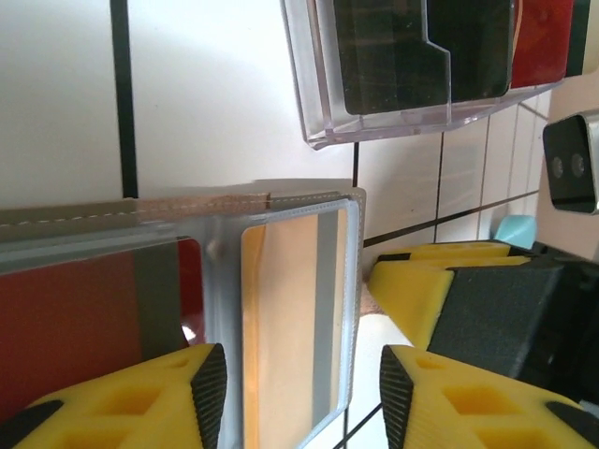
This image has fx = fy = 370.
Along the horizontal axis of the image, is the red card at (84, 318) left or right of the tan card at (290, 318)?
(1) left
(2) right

(1) left

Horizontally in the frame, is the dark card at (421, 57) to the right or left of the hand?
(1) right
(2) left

(1) right

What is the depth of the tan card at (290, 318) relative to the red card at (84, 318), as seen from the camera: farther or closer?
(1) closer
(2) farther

(2) farther

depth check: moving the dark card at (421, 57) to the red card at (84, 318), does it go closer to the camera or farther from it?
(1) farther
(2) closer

(2) closer

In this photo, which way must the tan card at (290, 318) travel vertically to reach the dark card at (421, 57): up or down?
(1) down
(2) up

(2) up

